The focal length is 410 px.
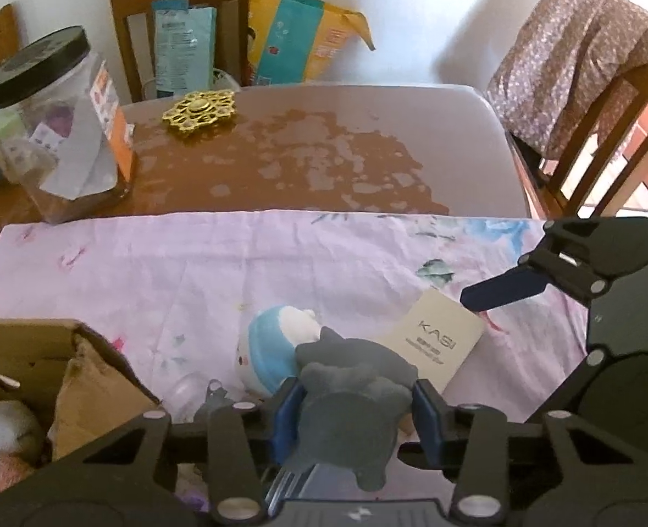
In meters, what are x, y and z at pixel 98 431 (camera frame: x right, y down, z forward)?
(-0.081, 0.057, 0.121)

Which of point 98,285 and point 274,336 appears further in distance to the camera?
point 98,285

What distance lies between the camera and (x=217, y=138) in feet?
1.187

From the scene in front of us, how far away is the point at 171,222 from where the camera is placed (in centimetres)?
29.5

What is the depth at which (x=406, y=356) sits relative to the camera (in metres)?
0.200

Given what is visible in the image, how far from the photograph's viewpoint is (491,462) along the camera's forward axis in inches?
2.66

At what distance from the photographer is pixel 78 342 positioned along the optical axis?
0.123m

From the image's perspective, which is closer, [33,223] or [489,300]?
[489,300]

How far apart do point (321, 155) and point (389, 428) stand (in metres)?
0.262

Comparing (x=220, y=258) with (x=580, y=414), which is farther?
(x=220, y=258)

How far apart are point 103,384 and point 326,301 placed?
14.5 cm

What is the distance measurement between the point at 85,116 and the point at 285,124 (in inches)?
7.23

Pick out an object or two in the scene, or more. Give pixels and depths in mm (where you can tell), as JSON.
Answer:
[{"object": "pink cloth", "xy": [199, 262], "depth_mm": 271}, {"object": "open cardboard box", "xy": [89, 399], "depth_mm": 120}, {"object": "grey plush toy", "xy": [358, 366]}]

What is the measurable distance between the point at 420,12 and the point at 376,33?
125 millimetres

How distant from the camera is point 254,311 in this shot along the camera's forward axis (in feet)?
0.808

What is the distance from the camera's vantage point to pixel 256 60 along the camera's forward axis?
79.9cm

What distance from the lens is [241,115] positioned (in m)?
0.384

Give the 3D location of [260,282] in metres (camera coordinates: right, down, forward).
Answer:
(-0.040, 0.012, 0.258)
